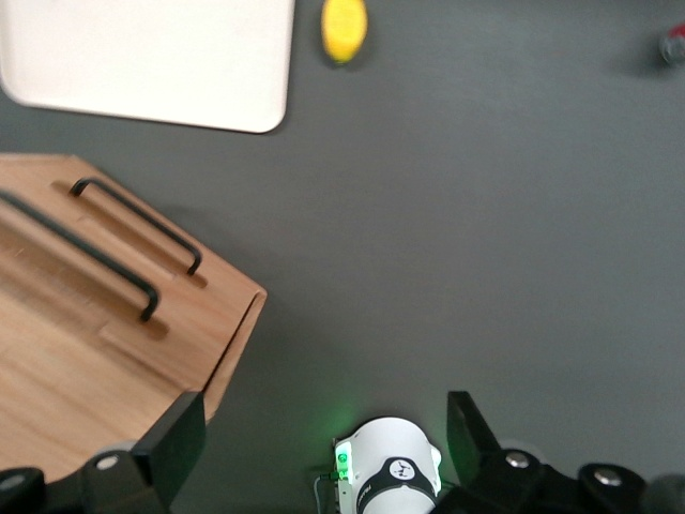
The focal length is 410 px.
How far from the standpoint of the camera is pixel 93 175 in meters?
0.578

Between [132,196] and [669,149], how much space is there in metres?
0.822

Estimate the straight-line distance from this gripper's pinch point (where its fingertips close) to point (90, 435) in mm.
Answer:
279

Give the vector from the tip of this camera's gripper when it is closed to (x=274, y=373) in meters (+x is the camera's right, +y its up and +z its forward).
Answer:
(-0.113, -0.142, 0.540)

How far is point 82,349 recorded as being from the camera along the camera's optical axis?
1.027 feet

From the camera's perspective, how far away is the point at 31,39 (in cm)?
55.2

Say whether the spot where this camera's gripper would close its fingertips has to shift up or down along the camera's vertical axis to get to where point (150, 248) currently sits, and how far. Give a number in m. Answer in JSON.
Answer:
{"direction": "up", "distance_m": 0.064}

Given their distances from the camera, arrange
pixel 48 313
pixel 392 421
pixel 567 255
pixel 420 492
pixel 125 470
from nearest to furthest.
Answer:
pixel 125 470
pixel 48 313
pixel 420 492
pixel 567 255
pixel 392 421

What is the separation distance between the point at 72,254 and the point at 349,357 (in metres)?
0.442

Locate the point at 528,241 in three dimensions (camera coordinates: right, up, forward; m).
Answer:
(0.290, 0.026, 0.659)

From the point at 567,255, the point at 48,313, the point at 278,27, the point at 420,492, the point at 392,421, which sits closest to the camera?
the point at 48,313

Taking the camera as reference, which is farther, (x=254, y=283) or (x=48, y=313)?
(x=254, y=283)

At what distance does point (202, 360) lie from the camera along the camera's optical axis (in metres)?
0.386

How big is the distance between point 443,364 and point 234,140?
0.494 meters

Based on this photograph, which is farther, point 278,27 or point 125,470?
point 278,27

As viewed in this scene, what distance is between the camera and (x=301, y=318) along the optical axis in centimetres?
67.3

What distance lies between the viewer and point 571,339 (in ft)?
2.317

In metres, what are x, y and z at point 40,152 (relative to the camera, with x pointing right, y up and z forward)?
(-0.445, 0.152, 0.592)

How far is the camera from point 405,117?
0.603 m

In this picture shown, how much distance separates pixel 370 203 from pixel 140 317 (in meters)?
0.370

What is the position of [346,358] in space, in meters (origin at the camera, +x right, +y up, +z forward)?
(-0.002, -0.169, 0.695)

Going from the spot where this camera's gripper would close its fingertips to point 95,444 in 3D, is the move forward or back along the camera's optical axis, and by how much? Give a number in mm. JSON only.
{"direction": "forward", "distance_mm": 176}

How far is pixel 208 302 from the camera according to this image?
488 mm

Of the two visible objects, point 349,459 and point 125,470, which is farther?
point 349,459

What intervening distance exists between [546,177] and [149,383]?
0.602 m

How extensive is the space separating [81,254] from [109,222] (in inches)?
4.43

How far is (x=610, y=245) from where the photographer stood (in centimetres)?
66.7
